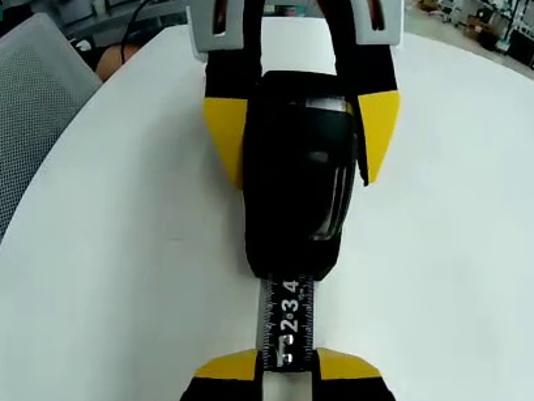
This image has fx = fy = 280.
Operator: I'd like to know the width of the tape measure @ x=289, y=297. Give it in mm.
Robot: 22 millimetres
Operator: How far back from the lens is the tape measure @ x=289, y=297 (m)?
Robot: 0.125 metres
